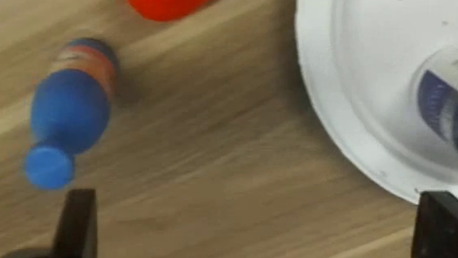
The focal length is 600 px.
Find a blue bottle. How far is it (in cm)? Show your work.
Pixel: (75, 89)
Edges: (31, 107), (107, 120)
Span in pixels = sqrt((107 - 31)**2 + (120 - 107)**2) = 77 px
Actual span ~ 3.1 cm
Depth = focal length * actual span / span in pixels = 600 * 3.1 / 77 = 24.2 cm
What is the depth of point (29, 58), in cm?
30.4
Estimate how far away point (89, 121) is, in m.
0.23
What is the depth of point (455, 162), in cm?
31.3
